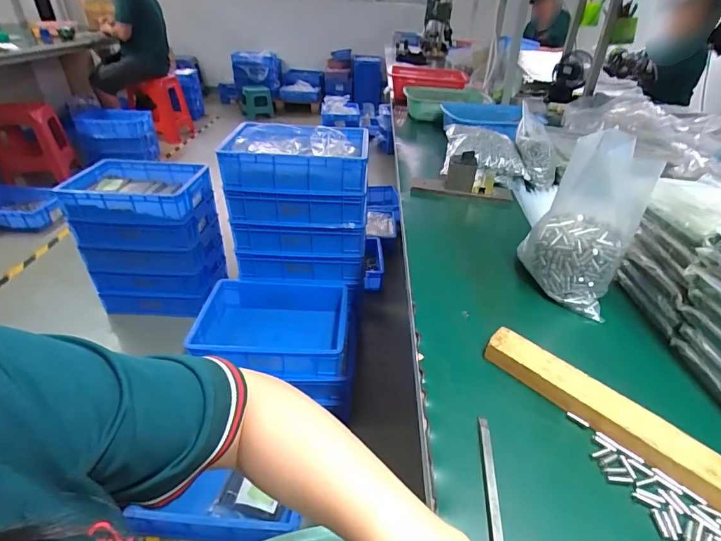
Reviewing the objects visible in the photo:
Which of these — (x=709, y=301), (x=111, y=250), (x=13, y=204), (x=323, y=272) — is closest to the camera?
(x=709, y=301)

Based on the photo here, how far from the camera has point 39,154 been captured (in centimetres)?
228.3

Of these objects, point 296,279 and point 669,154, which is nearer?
point 669,154

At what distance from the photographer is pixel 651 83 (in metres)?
1.755

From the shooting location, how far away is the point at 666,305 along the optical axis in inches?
19.21

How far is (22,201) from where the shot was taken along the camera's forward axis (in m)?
2.169

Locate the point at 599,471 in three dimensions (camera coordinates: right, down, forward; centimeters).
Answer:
(21.2, 17.8, 34.8)

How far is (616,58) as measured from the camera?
171.5 cm

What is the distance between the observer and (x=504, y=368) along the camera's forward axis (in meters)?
0.437

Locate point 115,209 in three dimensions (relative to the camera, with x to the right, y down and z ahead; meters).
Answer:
(-0.791, -0.199, 1.354)

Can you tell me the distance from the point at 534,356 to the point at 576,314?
14.8 cm

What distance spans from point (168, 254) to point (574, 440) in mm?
1403

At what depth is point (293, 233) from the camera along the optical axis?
122.1cm

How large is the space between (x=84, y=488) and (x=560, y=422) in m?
0.385

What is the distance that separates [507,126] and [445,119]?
0.185 m

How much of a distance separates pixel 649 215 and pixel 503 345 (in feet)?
0.882

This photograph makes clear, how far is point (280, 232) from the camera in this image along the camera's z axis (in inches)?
48.13

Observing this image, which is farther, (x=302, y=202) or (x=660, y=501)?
(x=302, y=202)

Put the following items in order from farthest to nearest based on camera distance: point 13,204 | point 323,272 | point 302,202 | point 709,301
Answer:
point 13,204, point 323,272, point 302,202, point 709,301

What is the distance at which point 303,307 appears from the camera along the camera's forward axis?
1321 mm

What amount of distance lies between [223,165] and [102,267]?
28.44 inches

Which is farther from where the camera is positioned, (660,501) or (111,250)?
(111,250)

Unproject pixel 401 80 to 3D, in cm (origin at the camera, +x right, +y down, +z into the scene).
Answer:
(15.5, -71.2, 150.7)
